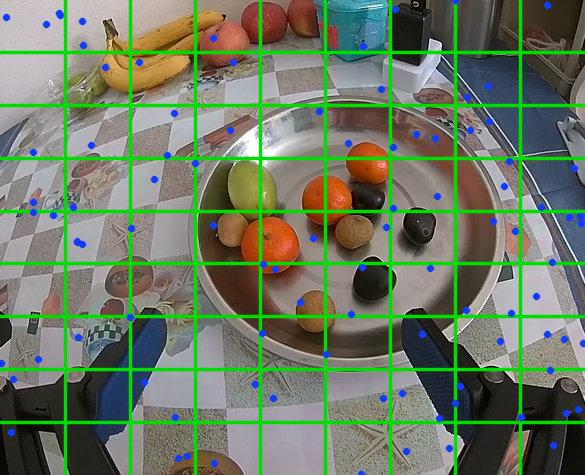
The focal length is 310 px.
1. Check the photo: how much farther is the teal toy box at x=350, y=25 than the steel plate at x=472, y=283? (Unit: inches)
About 5.0 inches
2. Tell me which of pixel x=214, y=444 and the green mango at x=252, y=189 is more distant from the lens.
The green mango at x=252, y=189
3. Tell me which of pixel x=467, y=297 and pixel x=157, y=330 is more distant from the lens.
Pixel x=467, y=297
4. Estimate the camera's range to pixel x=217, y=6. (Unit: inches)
About 16.0 inches
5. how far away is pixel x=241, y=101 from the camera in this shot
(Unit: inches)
About 13.0 inches
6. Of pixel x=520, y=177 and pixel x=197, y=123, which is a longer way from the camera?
Pixel x=197, y=123
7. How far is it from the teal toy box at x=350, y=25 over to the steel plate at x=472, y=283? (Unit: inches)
About 12.5 inches
